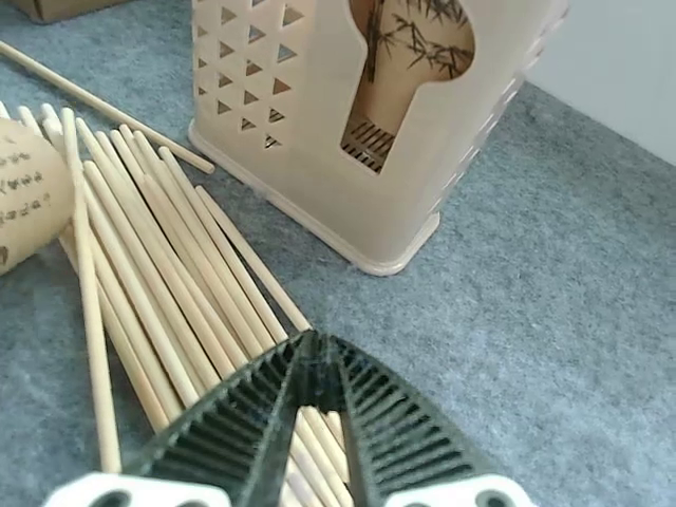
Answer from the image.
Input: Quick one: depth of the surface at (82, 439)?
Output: I'd say 0.163 m.
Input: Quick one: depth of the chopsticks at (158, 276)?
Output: I'd say 0.197 m.
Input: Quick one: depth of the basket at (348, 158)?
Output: I'd say 0.206 m.
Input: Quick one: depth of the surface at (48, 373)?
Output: I'd say 0.173 m.
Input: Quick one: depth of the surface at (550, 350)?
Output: I'd say 0.243 m.
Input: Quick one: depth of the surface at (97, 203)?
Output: I'd say 0.209 m.
